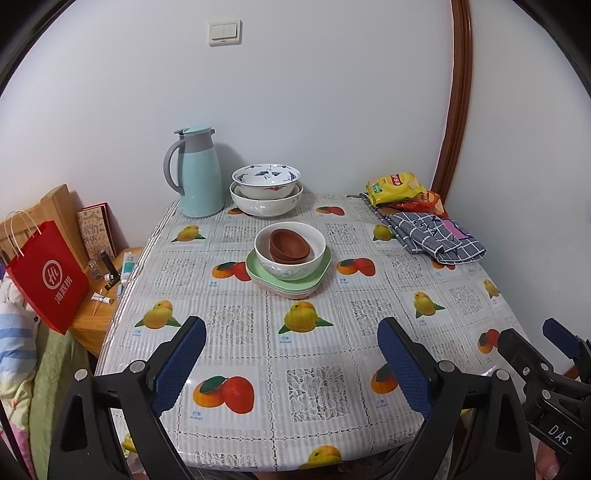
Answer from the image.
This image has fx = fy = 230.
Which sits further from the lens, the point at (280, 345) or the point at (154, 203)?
point at (154, 203)
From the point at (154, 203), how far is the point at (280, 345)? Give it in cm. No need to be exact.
65
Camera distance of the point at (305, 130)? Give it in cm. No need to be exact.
60
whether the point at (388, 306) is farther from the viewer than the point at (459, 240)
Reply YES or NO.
NO
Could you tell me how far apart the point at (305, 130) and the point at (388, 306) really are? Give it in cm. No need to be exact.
54
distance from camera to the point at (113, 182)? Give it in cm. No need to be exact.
57
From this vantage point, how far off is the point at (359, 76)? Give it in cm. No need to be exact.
50
